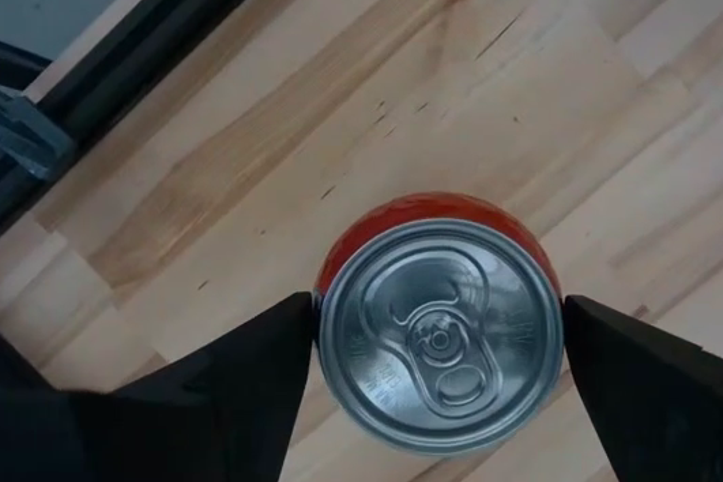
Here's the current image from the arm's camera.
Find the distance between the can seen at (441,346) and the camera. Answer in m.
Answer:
0.101 meters
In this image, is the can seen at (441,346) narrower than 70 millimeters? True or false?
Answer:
True
